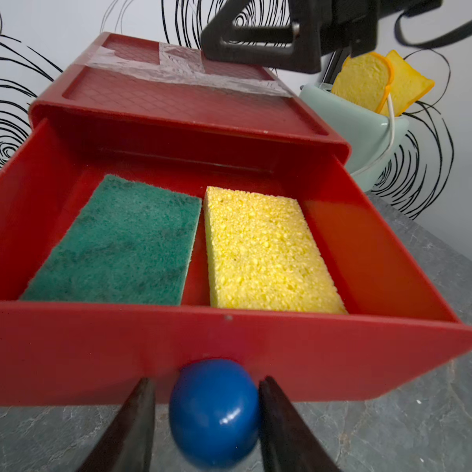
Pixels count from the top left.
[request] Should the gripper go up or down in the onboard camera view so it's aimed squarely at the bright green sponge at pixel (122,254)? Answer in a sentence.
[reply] To point straight at the bright green sponge at pixel (122,254), the robot's hand shifts in its camera picture up.
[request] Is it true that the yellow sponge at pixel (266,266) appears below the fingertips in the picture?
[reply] No.
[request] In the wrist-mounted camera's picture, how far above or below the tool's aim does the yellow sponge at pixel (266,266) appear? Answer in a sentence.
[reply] The gripper's vertical error to the yellow sponge at pixel (266,266), expressed in its own frame, is 6mm up.
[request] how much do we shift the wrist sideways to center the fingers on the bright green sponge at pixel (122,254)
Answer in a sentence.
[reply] The horizontal offset in the image from the tool tip to the bright green sponge at pixel (122,254) is 45mm left.
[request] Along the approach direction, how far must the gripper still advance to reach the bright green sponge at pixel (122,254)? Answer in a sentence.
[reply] Measured along the approach axis, the fingertips are short of the bright green sponge at pixel (122,254) by 62mm.
